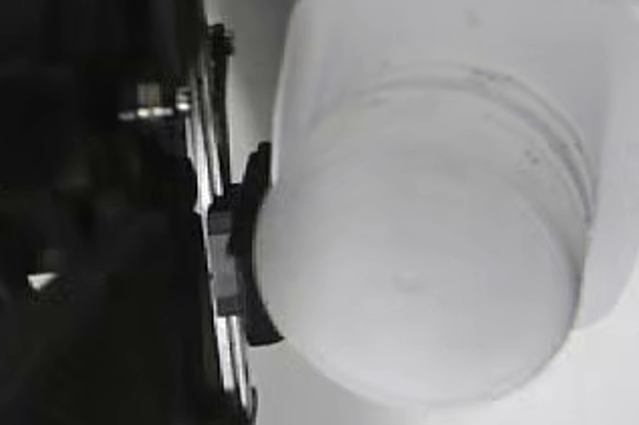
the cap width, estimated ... 1.5 inches
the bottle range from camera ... 5.1 inches
